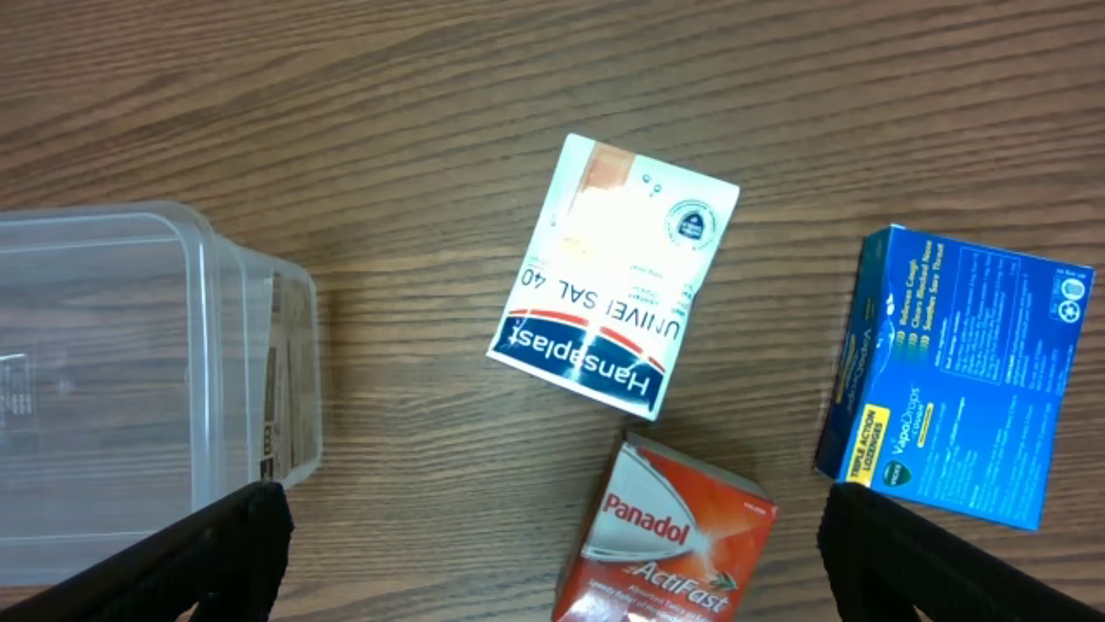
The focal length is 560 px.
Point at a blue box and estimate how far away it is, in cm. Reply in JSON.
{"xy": [969, 310], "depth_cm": 23.2}
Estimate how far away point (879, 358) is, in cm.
23.4
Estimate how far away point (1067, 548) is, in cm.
25.1
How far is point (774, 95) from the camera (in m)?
0.28
